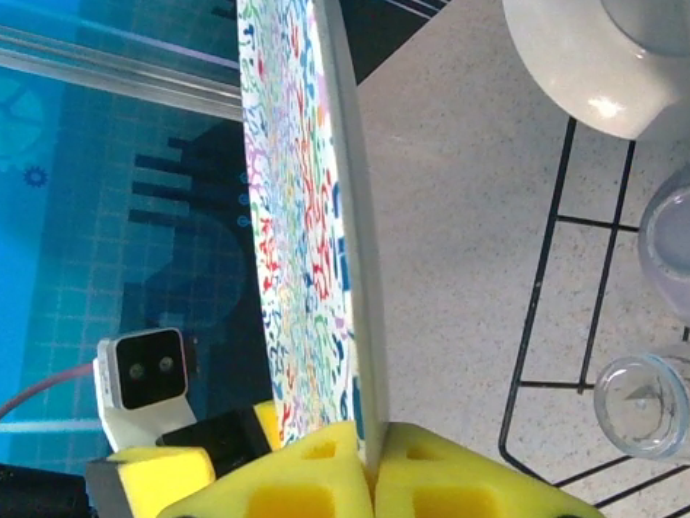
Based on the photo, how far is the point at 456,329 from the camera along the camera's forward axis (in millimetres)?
608

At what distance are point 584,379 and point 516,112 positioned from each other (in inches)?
10.49

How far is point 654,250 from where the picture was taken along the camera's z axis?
0.314 m

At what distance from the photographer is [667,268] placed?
0.306 m

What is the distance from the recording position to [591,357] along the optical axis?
0.450 m

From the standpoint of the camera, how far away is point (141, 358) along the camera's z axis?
0.331 meters

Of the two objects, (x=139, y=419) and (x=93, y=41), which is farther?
(x=93, y=41)

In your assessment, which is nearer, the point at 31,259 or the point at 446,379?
the point at 446,379

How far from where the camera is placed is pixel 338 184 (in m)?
0.076

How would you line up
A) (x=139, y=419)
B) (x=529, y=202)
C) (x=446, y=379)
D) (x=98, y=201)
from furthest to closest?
(x=98, y=201), (x=446, y=379), (x=529, y=202), (x=139, y=419)

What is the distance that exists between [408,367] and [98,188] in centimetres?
50.7

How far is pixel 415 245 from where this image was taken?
2.283 feet

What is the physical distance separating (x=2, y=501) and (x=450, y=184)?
49.7cm

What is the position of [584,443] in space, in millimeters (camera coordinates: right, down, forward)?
(190, 146, 447)

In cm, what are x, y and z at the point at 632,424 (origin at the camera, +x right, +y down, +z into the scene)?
(15.7, 9.0, 30.6)

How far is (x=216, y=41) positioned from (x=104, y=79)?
182mm

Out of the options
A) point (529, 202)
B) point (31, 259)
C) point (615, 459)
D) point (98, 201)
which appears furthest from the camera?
point (98, 201)

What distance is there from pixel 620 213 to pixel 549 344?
128 millimetres

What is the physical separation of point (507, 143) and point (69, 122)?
2.029ft

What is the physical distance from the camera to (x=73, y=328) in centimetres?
77.9

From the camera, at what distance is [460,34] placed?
660 millimetres

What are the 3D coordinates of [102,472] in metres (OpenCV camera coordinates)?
(-0.108, 0.096, 0.261)

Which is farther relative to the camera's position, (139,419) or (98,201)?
(98,201)
